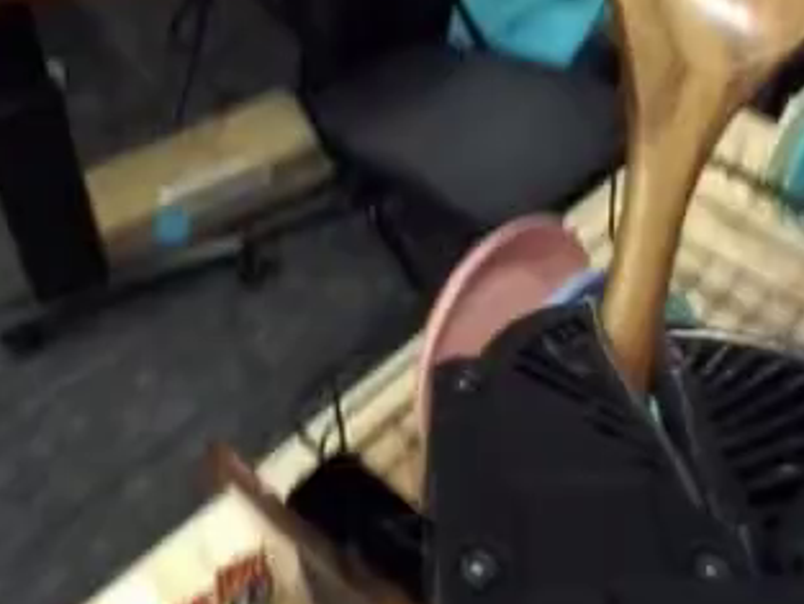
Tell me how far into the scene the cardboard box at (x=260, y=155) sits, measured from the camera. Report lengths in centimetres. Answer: 209.9
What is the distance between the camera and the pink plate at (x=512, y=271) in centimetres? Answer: 60.3
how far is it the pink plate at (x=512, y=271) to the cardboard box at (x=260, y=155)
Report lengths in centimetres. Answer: 156.5
